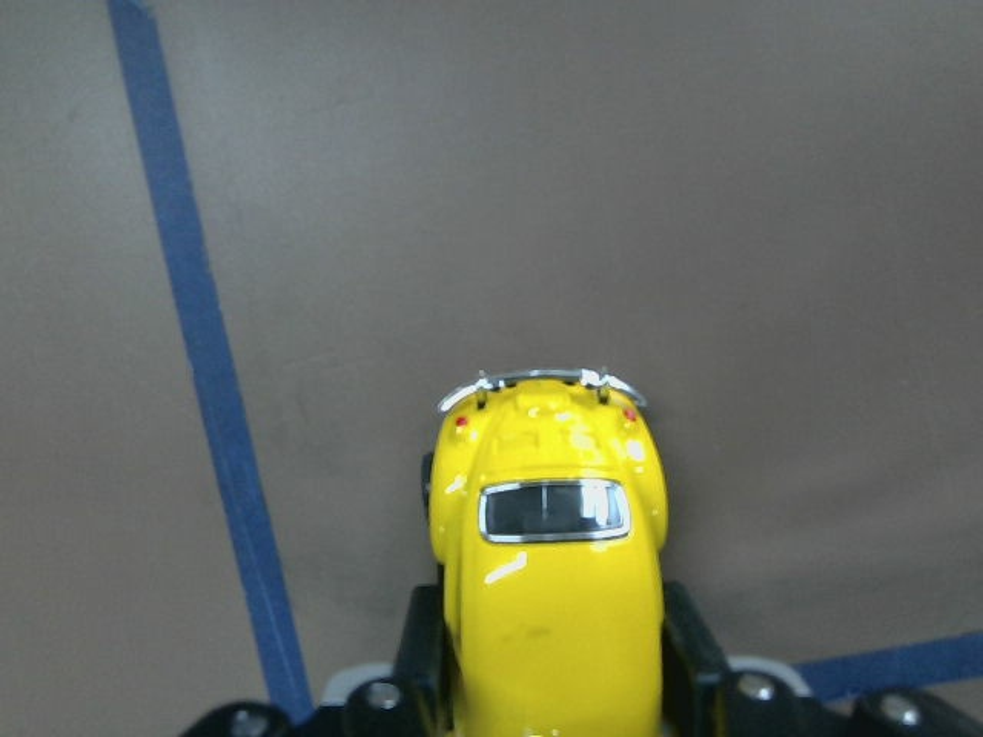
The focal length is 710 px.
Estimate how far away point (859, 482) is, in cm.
15.3
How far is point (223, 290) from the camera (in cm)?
16.0
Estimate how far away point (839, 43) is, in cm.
14.6
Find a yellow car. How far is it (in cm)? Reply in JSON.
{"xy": [547, 487], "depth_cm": 12.9}
